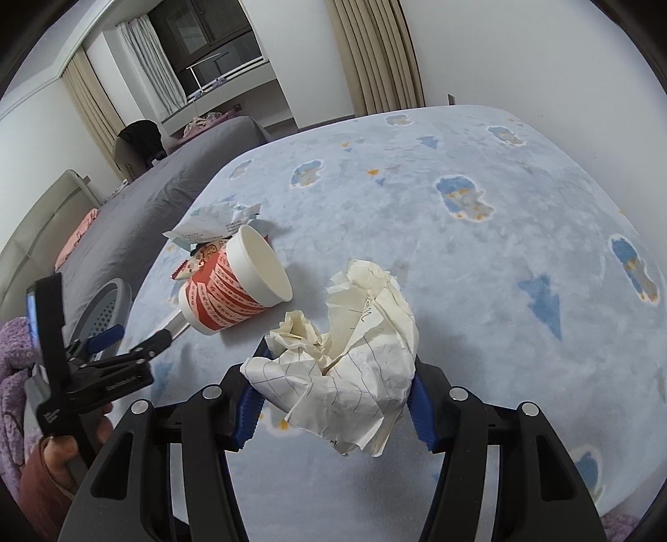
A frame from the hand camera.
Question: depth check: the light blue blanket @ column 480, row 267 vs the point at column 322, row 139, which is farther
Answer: point at column 322, row 139

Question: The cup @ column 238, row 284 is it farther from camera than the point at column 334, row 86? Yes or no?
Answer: no

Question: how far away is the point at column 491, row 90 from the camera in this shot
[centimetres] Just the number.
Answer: 54

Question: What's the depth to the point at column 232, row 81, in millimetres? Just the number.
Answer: 1624

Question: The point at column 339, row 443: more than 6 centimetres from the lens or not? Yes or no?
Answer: yes

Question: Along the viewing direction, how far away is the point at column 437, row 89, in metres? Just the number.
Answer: 1.06

